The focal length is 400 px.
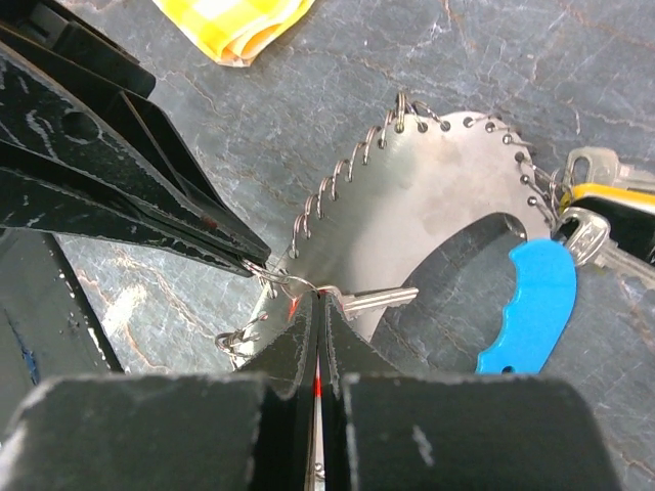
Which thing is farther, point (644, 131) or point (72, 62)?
point (644, 131)

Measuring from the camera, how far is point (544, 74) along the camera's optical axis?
0.622 ft

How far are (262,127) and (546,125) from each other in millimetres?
154

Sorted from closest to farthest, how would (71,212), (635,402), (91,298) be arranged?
1. (71,212)
2. (635,402)
3. (91,298)

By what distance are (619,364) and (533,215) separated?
0.238 feet

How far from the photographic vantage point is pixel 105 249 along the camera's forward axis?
28.0cm

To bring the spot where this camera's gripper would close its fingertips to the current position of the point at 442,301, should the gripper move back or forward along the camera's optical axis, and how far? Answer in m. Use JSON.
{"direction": "forward", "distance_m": 0.046}

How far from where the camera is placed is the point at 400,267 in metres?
0.164

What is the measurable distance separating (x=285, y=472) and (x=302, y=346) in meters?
0.042

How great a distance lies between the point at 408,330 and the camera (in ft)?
0.653

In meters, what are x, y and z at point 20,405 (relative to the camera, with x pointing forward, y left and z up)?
(0.288, 0.222, -0.116)

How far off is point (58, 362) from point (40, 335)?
0.028 m

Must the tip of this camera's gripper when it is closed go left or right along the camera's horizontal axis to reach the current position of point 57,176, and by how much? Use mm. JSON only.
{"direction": "left", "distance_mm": 72}

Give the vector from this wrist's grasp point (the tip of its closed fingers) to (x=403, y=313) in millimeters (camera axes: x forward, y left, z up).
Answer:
(52, -41, -13)

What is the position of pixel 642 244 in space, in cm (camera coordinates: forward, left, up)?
(16.0, -12.8, 0.1)

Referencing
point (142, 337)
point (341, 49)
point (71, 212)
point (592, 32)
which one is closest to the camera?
point (71, 212)

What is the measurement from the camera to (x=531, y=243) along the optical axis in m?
0.168

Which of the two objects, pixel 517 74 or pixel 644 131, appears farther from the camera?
pixel 517 74

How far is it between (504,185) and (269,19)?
172 millimetres

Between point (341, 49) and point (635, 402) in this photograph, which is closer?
point (635, 402)

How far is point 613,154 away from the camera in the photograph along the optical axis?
175 millimetres

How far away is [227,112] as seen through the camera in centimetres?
25.5

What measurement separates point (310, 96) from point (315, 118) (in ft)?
0.047

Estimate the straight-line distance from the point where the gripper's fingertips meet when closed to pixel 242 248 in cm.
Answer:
3.5

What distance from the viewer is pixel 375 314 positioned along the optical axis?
0.171 m

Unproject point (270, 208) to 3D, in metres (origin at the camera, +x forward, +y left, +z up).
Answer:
(0.236, 0.032, 0.023)

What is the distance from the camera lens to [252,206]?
24.0 cm
